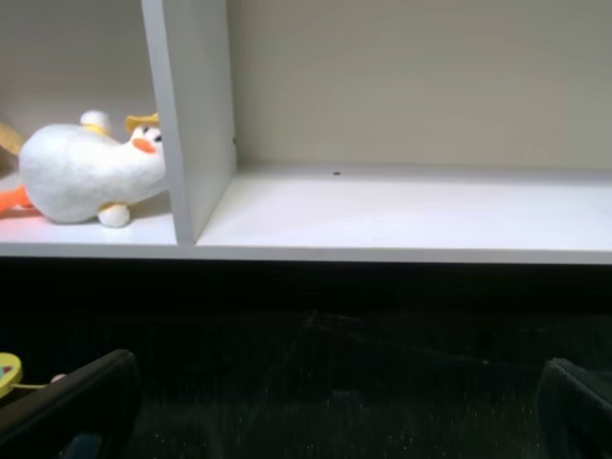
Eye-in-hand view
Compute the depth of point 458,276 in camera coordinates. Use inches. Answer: Roughly 17.6 inches.
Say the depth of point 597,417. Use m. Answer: Roughly 0.072 meters.
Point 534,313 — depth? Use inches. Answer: Roughly 15.1 inches.
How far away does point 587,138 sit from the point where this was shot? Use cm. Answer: Roughly 45.2 centimeters.
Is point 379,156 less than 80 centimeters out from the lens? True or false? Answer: True.
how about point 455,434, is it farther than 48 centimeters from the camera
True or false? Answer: False.
